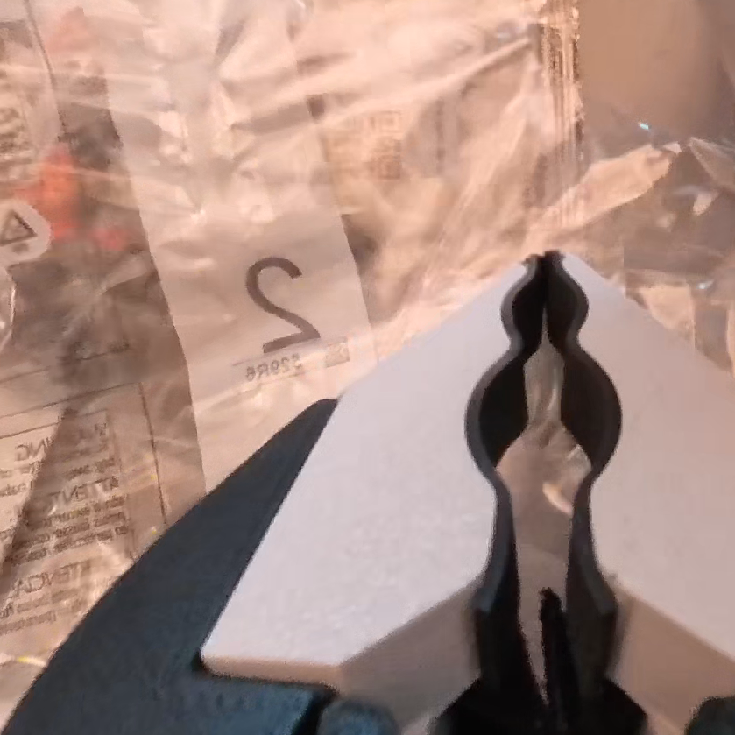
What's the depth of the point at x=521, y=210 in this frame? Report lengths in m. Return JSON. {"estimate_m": 0.157}
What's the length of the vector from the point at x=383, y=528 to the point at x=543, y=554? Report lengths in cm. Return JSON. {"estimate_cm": 7.6}
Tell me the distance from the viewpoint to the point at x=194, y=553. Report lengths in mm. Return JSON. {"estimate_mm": 82}
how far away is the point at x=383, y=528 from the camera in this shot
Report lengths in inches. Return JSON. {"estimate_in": 3.1}
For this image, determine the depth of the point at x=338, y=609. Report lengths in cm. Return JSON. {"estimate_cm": 7.2}
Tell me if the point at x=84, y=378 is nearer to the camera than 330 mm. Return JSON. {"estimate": true}
